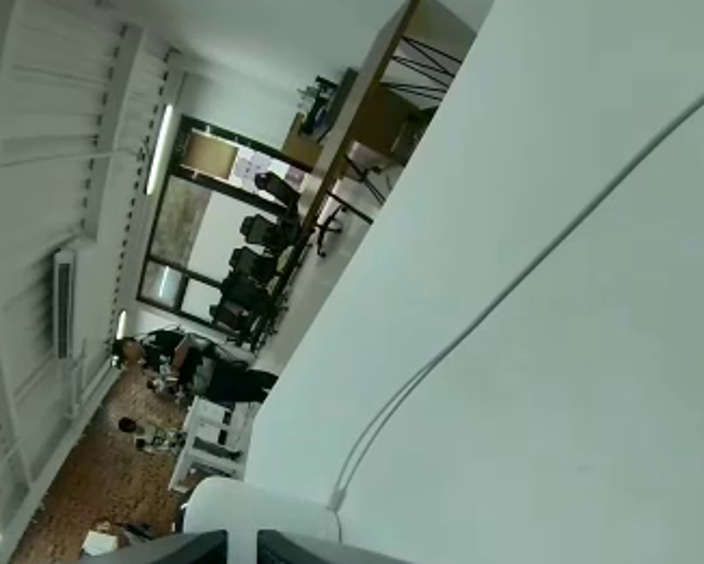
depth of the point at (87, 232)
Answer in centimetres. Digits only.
321.9

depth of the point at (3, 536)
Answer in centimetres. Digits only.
165.7

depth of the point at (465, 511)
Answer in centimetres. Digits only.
13.2

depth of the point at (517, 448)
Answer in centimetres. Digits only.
13.1

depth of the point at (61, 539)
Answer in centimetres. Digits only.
216.4

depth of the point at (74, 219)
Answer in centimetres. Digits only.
299.1

